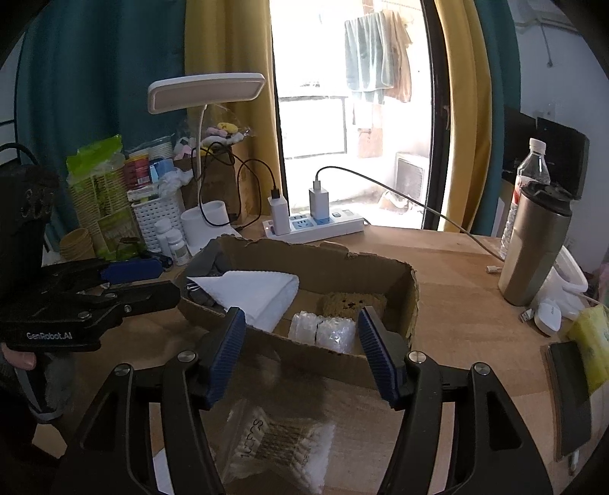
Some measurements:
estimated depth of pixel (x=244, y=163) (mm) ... 507
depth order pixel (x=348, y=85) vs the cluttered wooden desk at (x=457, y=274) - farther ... pixel (x=348, y=85)
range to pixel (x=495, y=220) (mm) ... 834
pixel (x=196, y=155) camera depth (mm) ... 353
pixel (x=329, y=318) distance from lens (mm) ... 215
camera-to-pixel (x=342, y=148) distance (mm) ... 1758
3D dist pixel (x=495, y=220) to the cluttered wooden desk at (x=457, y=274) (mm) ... 887
